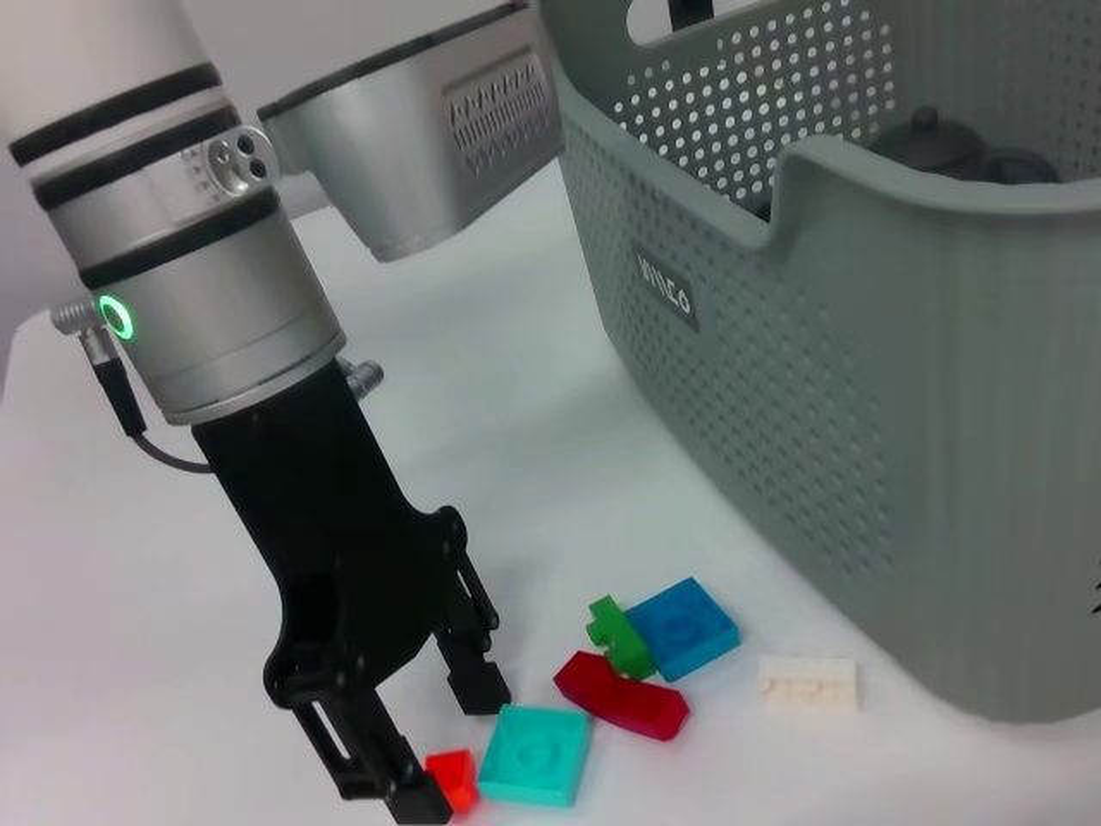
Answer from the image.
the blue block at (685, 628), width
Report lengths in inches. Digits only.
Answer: 1.1
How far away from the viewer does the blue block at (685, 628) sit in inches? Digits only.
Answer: 14.8
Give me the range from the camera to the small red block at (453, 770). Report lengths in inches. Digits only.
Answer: 13.8
